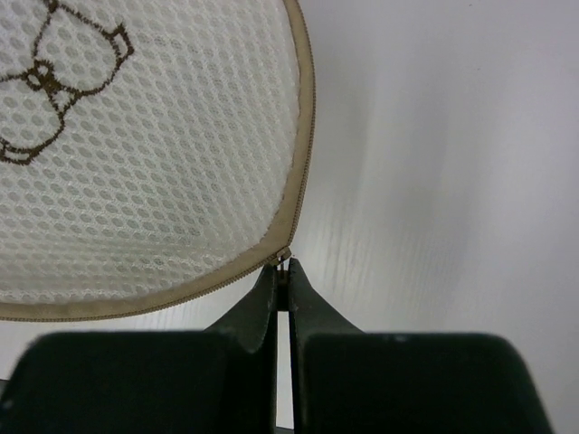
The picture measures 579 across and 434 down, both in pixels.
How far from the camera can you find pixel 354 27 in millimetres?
240

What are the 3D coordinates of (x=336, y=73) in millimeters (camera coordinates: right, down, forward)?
(34, -99, 242)

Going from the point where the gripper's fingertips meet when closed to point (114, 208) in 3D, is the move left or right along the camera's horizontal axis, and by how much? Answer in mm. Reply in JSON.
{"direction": "left", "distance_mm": 57}

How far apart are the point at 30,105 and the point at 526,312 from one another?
0.30 metres

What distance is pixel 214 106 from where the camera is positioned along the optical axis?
0.12m

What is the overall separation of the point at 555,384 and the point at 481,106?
0.20 m

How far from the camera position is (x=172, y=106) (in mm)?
117

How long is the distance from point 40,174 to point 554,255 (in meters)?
0.30

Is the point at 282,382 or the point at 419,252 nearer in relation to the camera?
the point at 282,382

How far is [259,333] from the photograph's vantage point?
77 mm

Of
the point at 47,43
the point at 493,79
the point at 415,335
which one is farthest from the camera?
the point at 493,79

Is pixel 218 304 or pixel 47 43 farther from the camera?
pixel 218 304

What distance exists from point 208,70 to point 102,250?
71mm

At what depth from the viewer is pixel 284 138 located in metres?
0.13

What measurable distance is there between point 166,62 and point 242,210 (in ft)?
0.18

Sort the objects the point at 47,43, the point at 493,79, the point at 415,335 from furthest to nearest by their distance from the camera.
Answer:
the point at 493,79 → the point at 47,43 → the point at 415,335

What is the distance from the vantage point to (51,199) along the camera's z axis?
0.11 m

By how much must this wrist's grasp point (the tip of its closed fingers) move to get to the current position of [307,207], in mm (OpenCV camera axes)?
(15, -28, 96)

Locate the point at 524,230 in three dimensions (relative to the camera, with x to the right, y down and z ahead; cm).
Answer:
(16.6, 0.9, 24.5)

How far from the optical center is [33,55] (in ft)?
0.34

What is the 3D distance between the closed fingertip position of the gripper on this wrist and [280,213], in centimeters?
3.0

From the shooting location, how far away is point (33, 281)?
0.12 meters

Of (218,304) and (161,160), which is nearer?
(161,160)

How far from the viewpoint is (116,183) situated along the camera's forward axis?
11.8 centimetres

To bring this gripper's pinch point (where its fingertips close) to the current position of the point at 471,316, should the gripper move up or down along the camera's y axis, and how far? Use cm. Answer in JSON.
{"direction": "down", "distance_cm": 4.9}

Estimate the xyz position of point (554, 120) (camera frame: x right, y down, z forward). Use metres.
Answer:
(0.184, -0.067, 0.242)
